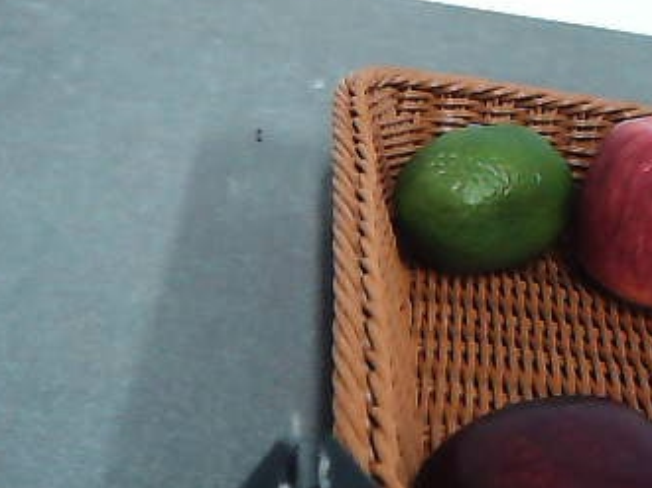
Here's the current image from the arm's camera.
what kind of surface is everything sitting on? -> a plain grey surface
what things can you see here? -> a woven basket, a green fruit, a red fruit, a dark purple item and the tips of a black gripper.
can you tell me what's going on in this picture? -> a brown woven basket holding a green fruit, a reddish fruit and a dark purple item sits on a grey surface, with dark gripper tips poking in at the bottom.
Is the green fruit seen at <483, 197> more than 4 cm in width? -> yes
